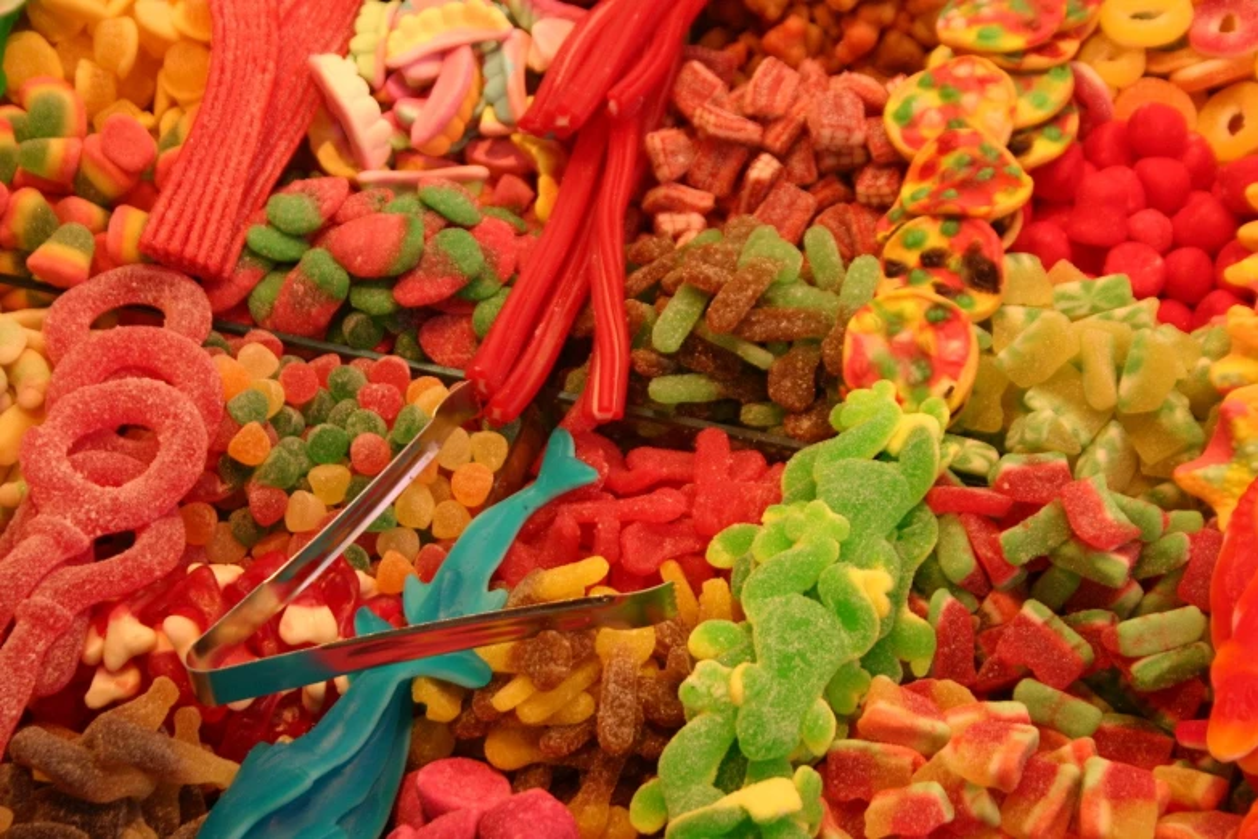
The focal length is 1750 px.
Is the width of the gummy ring seen at <114, 415> above 3 cm?
Options: Yes | No
Answer: Yes
Tell me how wide the red candy stick seen at <542, 266> is.
Answer: 1.3 cm.
how far apart the red candy stick seen at <542, 266> and the gummy ring seen at <114, 415>
Options: 8.1 cm | 17.9 cm | 26.6 cm | 12.0 cm
Answer: 17.9 cm
Of the metal tongs and the yellow candy with sprinkles seen at <964, 179>, which one is farther from the camera?
Options: the metal tongs | the yellow candy with sprinkles
Answer: the yellow candy with sprinkles
Straight-line distance, the red licorice stick seen at <612, 272> to the green gummy candy seen at <784, 674>?
Options: 43.1 cm | 21.2 cm | 61.5 cm | 30.3 cm
Answer: 21.2 cm
What's the real length of the metal tongs, longest dimension?
Options: 10.4 cm | 24.4 cm | 16.0 cm
Answer: 16.0 cm
Looking at this photo, what's the depth of the gummy ring seen at <114, 415>?
Options: 127.8 cm | 91.0 cm | 64.7 cm
Answer: 64.7 cm
Find the true width of the red licorice stick seen at <612, 272>.
Options: 1.2 cm | 4.1 cm | 2.2 cm
Answer: 1.2 cm
